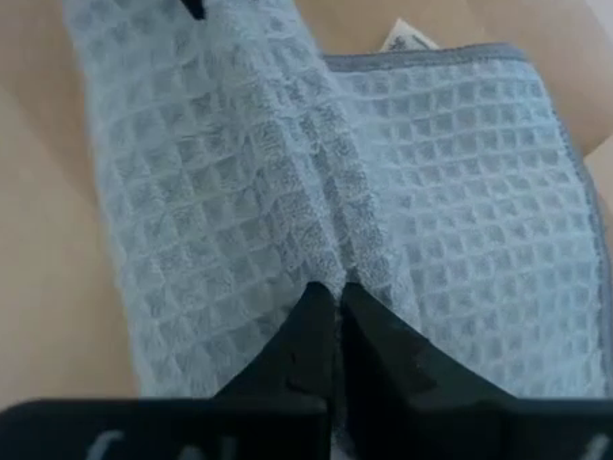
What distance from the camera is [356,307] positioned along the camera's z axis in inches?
3.33

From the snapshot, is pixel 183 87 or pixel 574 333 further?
pixel 574 333

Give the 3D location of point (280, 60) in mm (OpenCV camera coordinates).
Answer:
(-7, -46, 119)

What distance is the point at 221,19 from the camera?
0.117 metres

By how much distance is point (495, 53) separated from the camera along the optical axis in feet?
0.498

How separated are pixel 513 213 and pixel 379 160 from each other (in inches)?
1.99

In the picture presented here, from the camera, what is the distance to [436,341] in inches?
5.17

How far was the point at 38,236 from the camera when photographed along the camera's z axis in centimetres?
11.8

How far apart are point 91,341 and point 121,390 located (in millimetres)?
16

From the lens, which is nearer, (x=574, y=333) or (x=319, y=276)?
(x=319, y=276)

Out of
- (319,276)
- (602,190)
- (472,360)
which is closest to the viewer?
(319,276)

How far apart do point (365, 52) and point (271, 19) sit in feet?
0.136

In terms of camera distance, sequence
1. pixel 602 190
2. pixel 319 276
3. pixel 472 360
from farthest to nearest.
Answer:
pixel 602 190, pixel 472 360, pixel 319 276

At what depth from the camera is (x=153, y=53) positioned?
120mm

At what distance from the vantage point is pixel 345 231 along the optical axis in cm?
11.2

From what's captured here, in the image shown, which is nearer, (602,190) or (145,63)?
(145,63)

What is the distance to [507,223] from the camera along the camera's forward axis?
0.146 metres

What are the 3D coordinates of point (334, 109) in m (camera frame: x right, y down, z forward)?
(0.008, -0.033, 0.120)

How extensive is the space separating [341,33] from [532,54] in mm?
74

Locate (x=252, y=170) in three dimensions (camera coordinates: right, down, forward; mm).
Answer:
(-14, -16, 115)

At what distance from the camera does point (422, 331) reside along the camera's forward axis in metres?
0.130

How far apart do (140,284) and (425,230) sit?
8.4 cm
